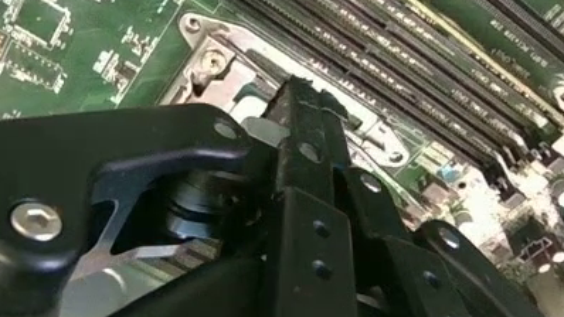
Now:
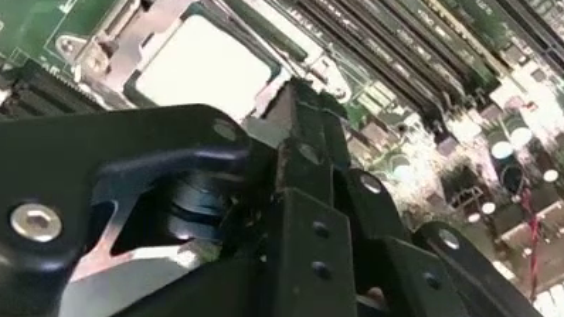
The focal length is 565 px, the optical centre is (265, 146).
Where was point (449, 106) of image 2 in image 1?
[513, 162]
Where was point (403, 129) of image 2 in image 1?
[463, 185]
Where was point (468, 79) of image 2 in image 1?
[528, 132]
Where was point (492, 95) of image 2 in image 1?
[555, 146]
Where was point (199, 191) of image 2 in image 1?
moved
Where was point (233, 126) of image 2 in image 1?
on the gripper
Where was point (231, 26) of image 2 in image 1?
hidden
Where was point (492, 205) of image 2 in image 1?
[563, 254]
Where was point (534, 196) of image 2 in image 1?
out of view
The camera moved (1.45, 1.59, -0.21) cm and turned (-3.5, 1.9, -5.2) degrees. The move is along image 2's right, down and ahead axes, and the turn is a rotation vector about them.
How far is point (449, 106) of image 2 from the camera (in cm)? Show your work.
Same point in image 1: (513, 162)
Lens distortion: small
Corrected for the turn = (513, 162) rotated by (3.5, -1.9, 5.2) degrees = (490, 149)
Disparity in y = 149 - 106 = 43 px
Pixels from centre = 149 - 146 = 3 px
Depth = (focal length * move down - pixels from centre * move ahead) / disparity = (565 * 1.59 - 3 * (-0.21)) / 43 = (898.35 - (-0.63)) / 43 = 898.98 / 43 = 20.9 cm
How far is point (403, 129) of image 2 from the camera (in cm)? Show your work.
Same point in image 1: (463, 185)
Lens distortion: small
Corrected for the turn = (463, 185) rotated by (3.5, -1.9, 5.2) degrees = (439, 167)
Disparity in y = 167 - 129 = 38 px
Pixels from centre = 167 - 146 = 21 px
Depth = (focal length * move down - pixels from centre * move ahead) / disparity = (565 * 1.59 - 21 * (-0.21)) / 38 = (898.35 - (-4.41)) / 38 = 902.76 / 38 = 23.8 cm
